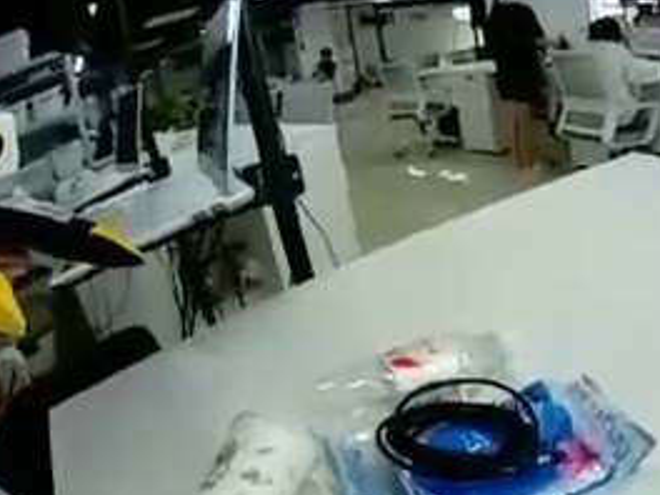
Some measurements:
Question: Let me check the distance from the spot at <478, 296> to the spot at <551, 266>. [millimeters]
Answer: 112

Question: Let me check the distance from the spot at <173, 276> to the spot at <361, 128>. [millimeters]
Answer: 3505

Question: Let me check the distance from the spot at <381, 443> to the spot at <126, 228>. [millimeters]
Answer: 465

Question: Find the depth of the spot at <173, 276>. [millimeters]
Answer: 1933

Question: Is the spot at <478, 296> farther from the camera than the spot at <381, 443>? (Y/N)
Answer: Y

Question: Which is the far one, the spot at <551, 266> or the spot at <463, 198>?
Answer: spot at <463, 198>

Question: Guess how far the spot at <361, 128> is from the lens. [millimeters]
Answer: 5089

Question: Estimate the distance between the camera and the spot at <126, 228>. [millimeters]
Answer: 649

